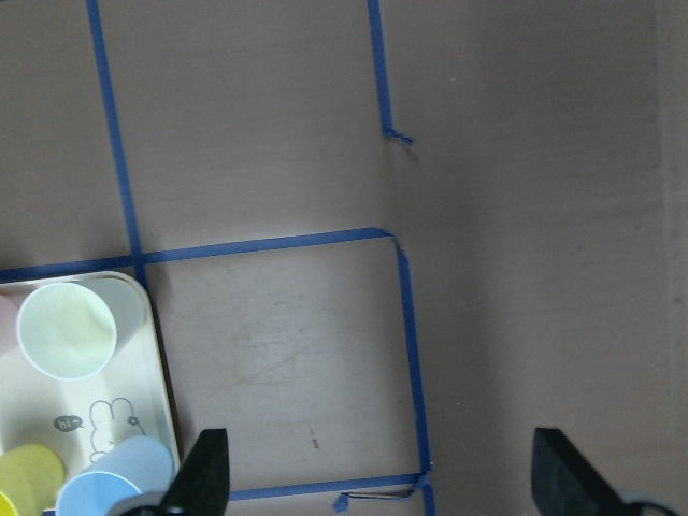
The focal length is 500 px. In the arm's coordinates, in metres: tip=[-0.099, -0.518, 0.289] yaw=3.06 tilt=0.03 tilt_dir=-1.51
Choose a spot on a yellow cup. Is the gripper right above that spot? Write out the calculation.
Yellow cup: pixel (32, 472)
Where the gripper would land: (364, 297)
Error right in the picture ≈ -0.293 m
Error up in the picture ≈ -0.142 m
Picture right, in the arm's axes = (cos(yaw), sin(yaw)) = (cos(3.06), sin(3.06)) = (-0.997, 0.082)
Picture up, in the arm's axes = (-sin(yaw), cos(yaw)) = (-0.082, -0.997)
Move = error right × picture right + error up × picture up = -0.293 × (-0.997, 0.082) + (-0.142) × (-0.082, -0.997) = (0.304, 0.118) m
Target = tip + move = (-0.099, -0.518) + (0.304, 0.118) = (0.205, -0.400) m
Distance to move = √(0.304² + 0.118²) = 0.326 m
Lined up (within 0.02 m)? 0.326 ≥ 0.02, so no
